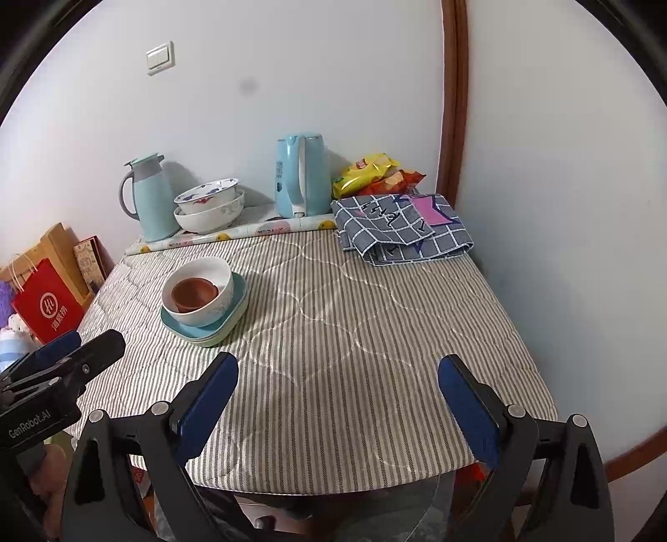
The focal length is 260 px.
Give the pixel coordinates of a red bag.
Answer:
(48, 309)

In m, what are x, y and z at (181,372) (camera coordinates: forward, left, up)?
(0.310, 0.231, -0.129)

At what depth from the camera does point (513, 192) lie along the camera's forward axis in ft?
1.473

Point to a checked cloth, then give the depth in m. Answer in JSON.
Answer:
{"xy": [400, 229], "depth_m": 0.512}

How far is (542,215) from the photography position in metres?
0.374

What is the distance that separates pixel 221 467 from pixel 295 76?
792 mm

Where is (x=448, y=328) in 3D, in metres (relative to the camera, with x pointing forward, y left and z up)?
(0.364, -0.168, -0.068)

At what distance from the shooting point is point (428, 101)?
561mm

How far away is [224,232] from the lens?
551 mm

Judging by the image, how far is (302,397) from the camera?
29.3cm

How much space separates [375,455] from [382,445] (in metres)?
0.014

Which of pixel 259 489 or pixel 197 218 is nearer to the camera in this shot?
pixel 259 489

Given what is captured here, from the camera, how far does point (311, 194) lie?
0.564 m

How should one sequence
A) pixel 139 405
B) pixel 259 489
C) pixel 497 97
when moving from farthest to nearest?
pixel 497 97
pixel 139 405
pixel 259 489

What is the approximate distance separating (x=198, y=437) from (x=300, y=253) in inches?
18.22

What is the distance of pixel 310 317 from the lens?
0.391 m

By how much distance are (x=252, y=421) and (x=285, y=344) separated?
4.79 inches

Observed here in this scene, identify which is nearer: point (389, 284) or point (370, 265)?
point (389, 284)

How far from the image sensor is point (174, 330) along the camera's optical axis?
32.2 centimetres
